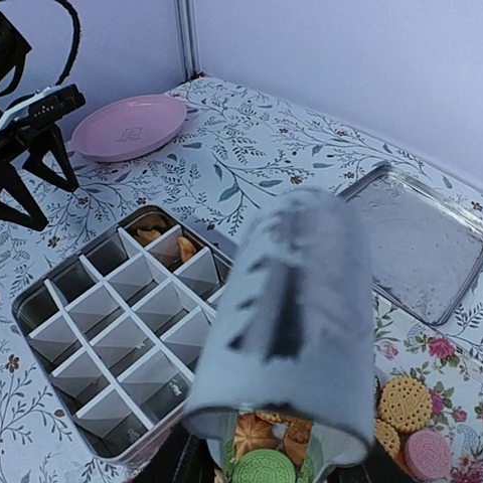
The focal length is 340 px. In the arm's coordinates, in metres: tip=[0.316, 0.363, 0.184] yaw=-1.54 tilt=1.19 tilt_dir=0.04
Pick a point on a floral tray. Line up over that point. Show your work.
Floral tray: pixel (472, 397)
Spot straight below the gripper: (269, 414)
Error right in the picture ≈ 0.176 m
Error up in the picture ≈ 0.037 m
Picture right, in the arm's axes = (cos(yaw), sin(yaw)) = (cos(-1.54), sin(-1.54)) = (0.031, -1.000)
Picture up, in the arm's axes = (-sin(yaw), cos(yaw)) = (1.000, 0.031)
Move = error right × picture right + error up × picture up = 0.176 × (0.031, -1.000) + 0.037 × (1.000, 0.031) = (0.042, -0.175) m
New position = tip + move = (0.316, 0.363) + (0.042, -0.175) = (0.358, 0.188) m
Distance to move = √(0.042² + (-0.175)²) = 0.180 m
Lined up before moving (within 0.02 m)? 0.180 ≥ 0.02, so no
